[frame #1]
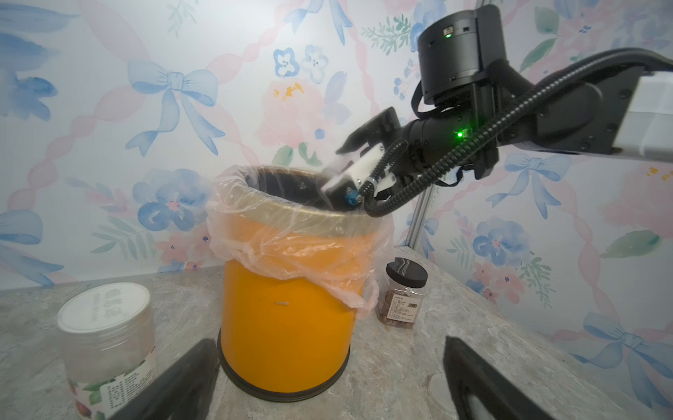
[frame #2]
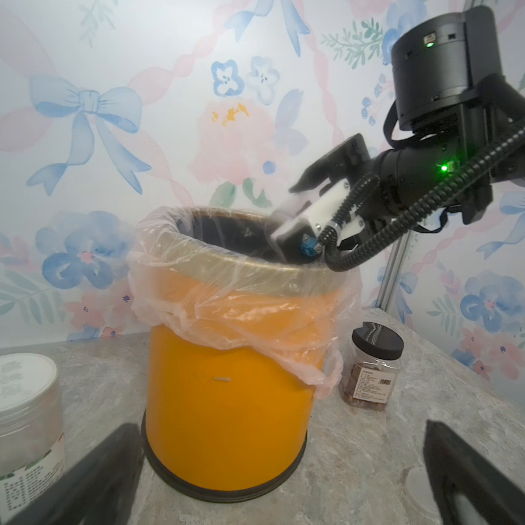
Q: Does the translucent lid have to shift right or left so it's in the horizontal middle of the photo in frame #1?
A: Right.
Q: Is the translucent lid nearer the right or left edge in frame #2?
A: Left.
